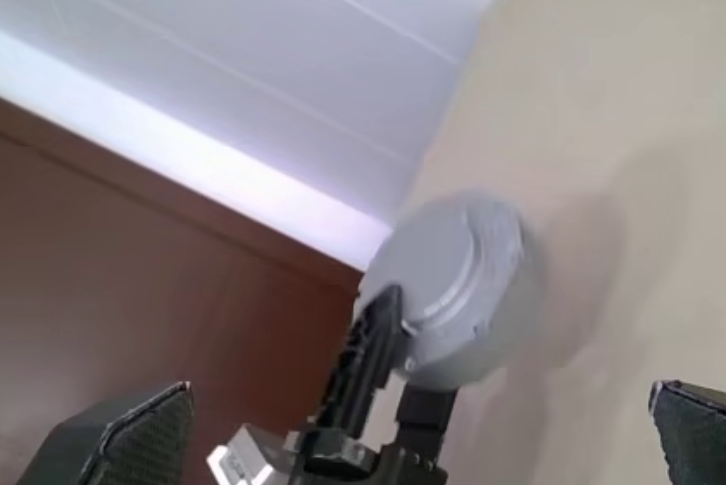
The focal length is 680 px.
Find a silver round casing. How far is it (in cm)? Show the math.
Location: (466, 266)
Endpoints: (405, 326), (531, 234)
Apparent size = √((531 - 405)² + (326 - 234)²) = 156 px
True size ≈ 6.2 cm
Distance from the camera = focal length · true size / apparent size = 680 · 6.2 / 156 = 27.0 cm
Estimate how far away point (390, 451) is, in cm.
26.6
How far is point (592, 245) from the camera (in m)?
0.345
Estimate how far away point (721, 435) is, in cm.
8.4
